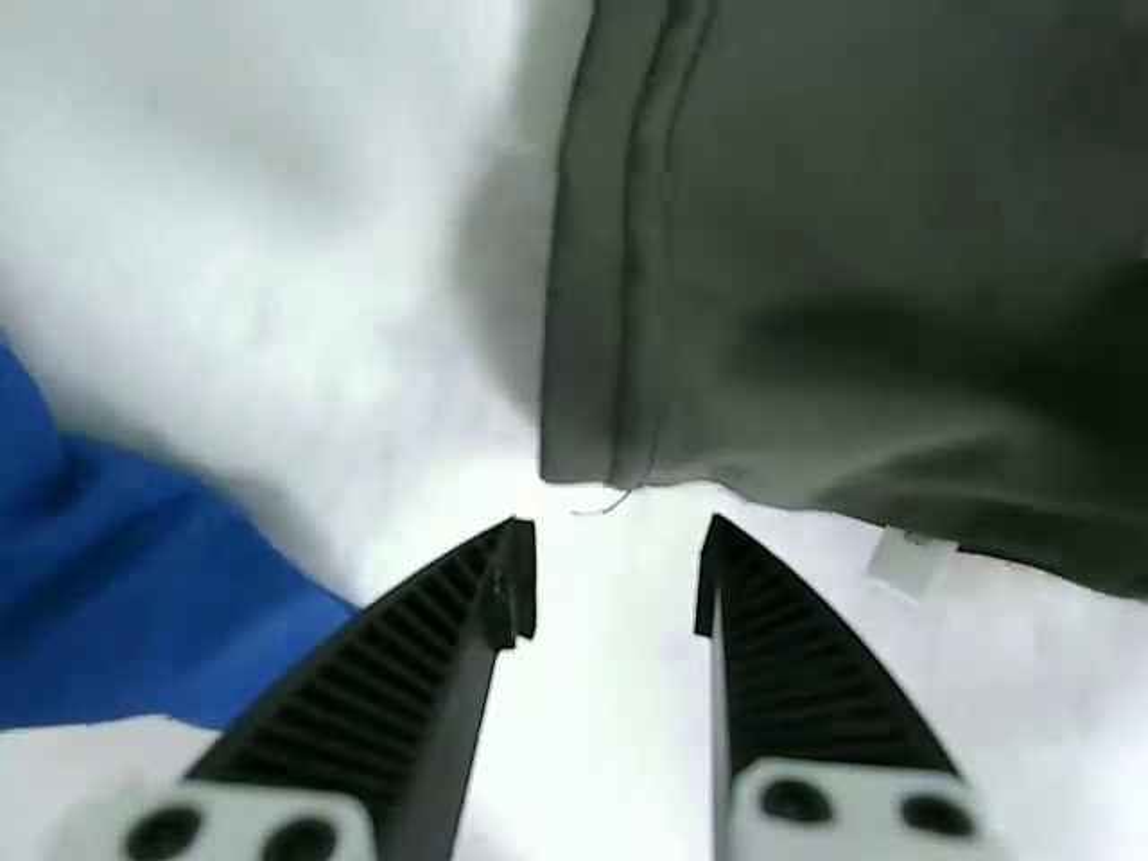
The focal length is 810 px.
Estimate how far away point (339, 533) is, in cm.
18.8
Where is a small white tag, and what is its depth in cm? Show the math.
Position in the image: (910, 560)
Opposite edges: (895, 593), (923, 537)
Span in pixels = √((923 - 895)² + (593 - 537)²) = 63 px
Actual span ≈ 1.6 cm
Depth = focal length · actual span / span in pixels = 810 · 1.6 / 63 = 20.6 cm
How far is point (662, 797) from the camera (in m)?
0.24
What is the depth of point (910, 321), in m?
0.17
